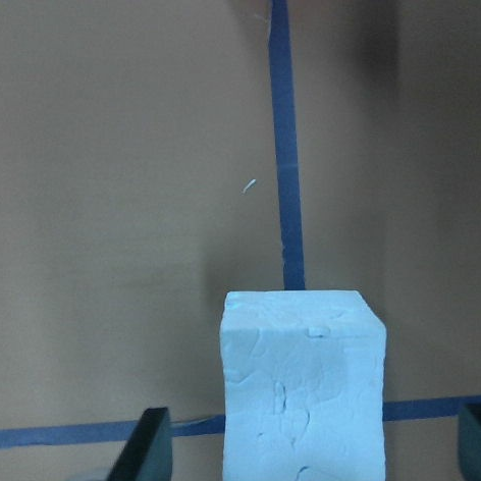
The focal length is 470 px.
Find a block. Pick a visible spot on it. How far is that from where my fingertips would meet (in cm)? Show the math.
Where the fingertips would meet: pixel (311, 415), depth ≈ 16.0 cm
Block: pixel (303, 352), depth ≈ 16.2 cm
Ahead = object depth - fingertip depth = 16.2 - 16.0 = 0.2 cm
Right of the fingertips ≈ -0.3 cm
Down from the fingertips ≈ -2.1 cm
Straight-line distance = sqrt(ahead^2 + right^2 + down^2) = sqrt(0.2^2 + (-0.3)^2 + (-2.1)^2) = 2.1 cm
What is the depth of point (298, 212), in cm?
21.4
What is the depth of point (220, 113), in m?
0.207
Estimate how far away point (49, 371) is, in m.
0.221
